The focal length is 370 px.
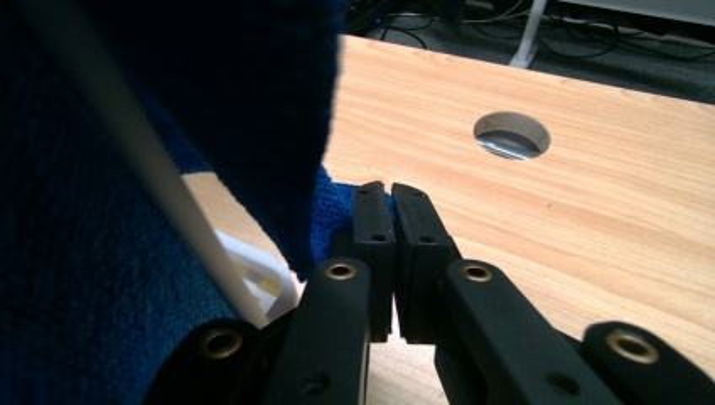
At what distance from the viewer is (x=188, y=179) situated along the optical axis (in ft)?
0.792

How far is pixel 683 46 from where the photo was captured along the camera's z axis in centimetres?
145.9

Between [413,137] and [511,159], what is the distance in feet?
0.214

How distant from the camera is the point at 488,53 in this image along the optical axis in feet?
4.906

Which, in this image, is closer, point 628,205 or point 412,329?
point 412,329

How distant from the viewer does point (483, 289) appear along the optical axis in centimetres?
6.6

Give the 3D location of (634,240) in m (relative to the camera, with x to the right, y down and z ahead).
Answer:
(0.146, 0.020, 0.191)

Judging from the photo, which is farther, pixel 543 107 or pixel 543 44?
pixel 543 44

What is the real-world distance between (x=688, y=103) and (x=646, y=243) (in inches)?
5.57

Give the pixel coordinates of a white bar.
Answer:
(150, 169)

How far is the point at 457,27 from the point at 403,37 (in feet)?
0.967

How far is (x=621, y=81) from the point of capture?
1.340m

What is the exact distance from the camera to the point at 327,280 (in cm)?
6.8

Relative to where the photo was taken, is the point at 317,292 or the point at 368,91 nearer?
the point at 317,292

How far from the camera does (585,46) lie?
1.501 m

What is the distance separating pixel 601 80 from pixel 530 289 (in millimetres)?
1518

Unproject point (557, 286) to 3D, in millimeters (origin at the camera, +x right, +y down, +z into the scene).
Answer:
(98, 41, 178)

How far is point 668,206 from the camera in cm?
20.3
